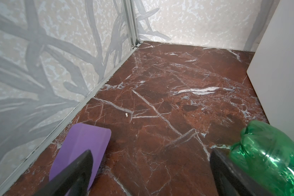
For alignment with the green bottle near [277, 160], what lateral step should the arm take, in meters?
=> Right: 0.120 m
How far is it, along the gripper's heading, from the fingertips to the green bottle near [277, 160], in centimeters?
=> 1.0 cm
